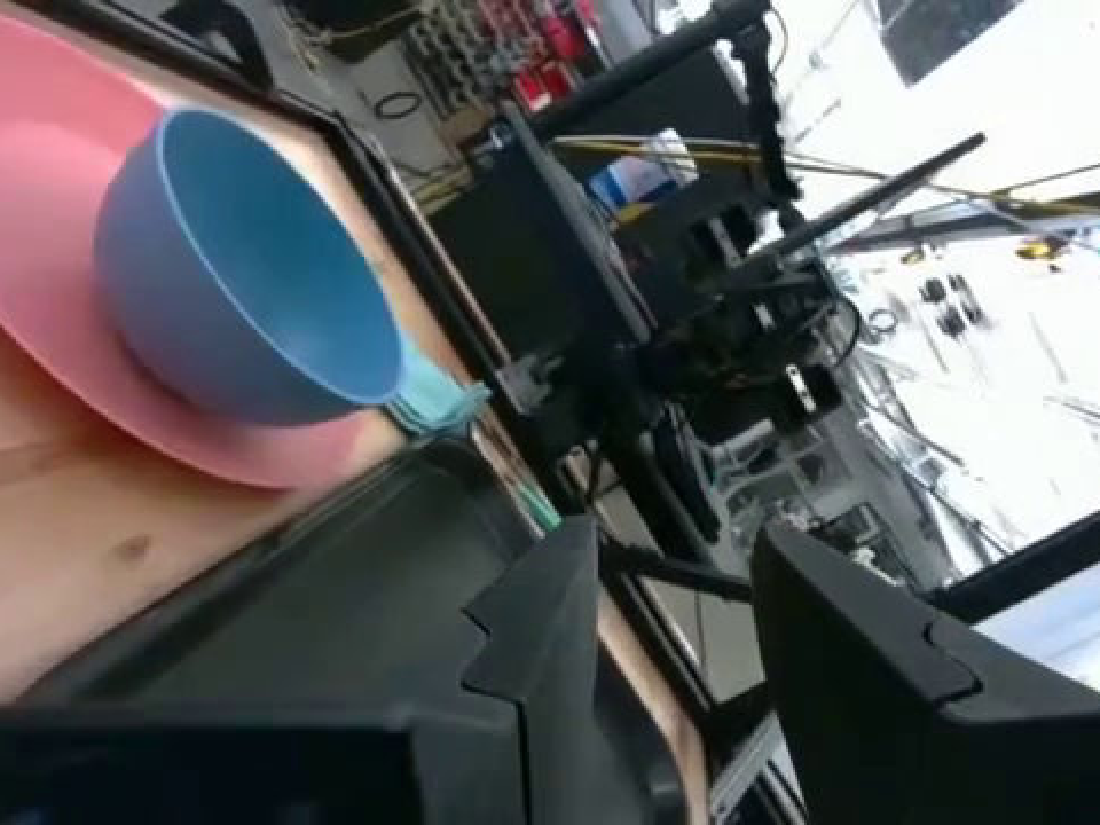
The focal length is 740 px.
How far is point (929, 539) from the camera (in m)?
4.396
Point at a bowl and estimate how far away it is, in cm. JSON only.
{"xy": [248, 276], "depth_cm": 38.9}
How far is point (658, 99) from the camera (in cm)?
137.1
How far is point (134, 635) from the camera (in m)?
0.219
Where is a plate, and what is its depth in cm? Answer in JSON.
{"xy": [8, 209], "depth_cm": 27.5}
